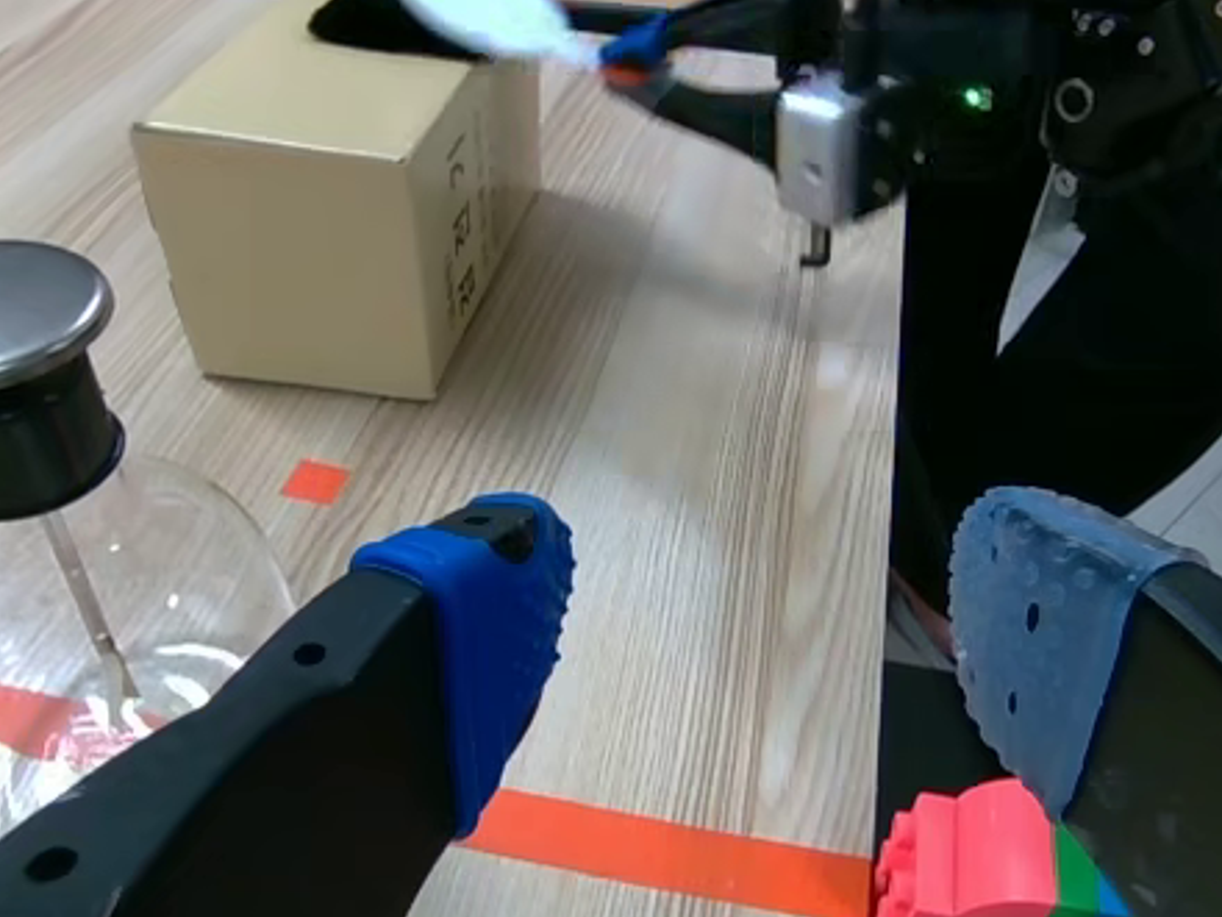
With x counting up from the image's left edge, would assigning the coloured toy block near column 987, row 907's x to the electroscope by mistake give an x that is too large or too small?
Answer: too large
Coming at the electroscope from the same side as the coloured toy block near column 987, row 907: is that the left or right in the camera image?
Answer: right
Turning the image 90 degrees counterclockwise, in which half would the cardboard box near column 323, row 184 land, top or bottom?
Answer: bottom
